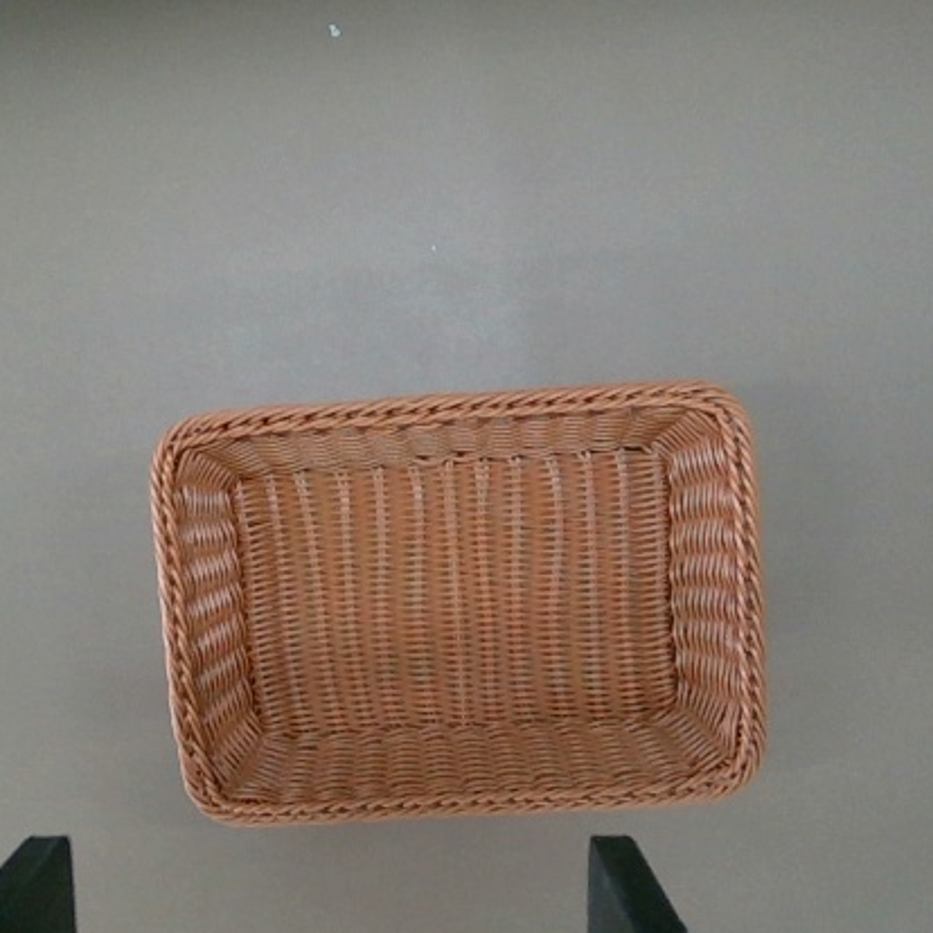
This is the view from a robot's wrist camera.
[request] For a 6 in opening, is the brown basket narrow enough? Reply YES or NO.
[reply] NO
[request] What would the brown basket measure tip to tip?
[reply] approximately 13.2 in
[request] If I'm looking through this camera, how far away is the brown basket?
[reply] approximately 21.9 in
